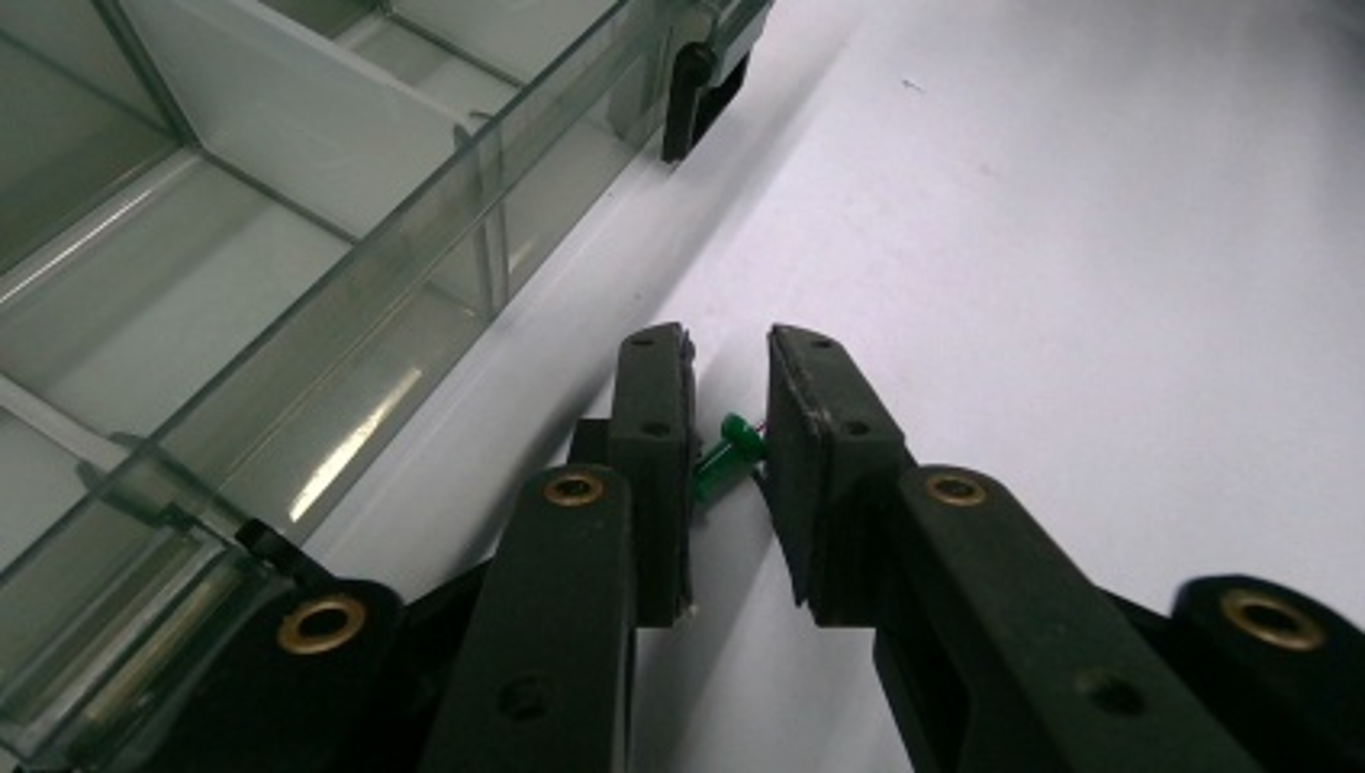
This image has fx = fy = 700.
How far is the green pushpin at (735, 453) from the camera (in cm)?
10.6
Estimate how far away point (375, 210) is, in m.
0.107
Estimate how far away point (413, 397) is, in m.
0.103
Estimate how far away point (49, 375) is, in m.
0.100
